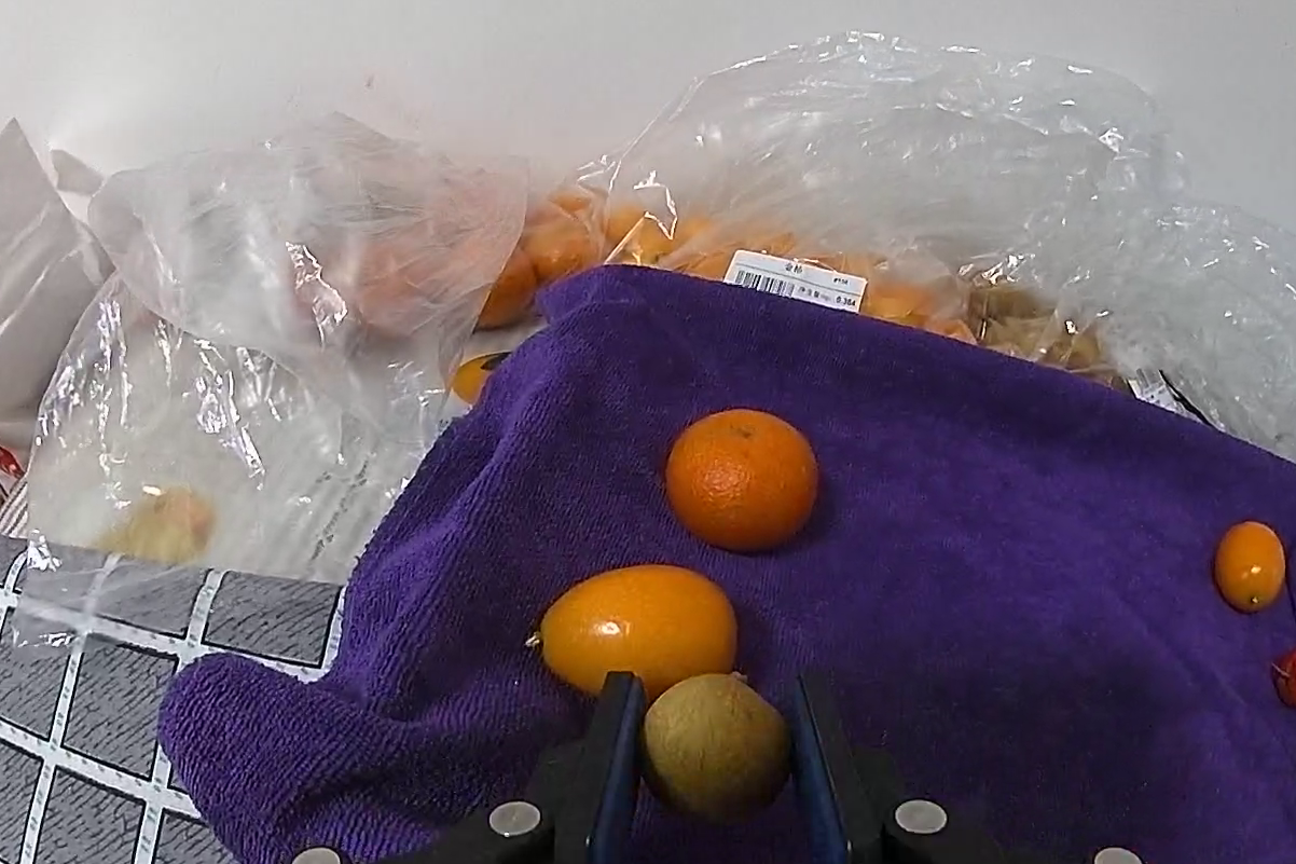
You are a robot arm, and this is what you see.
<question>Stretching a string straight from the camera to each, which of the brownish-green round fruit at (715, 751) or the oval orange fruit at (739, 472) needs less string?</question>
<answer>the brownish-green round fruit</answer>
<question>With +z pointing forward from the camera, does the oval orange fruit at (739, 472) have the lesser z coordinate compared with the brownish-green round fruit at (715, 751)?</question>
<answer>no</answer>
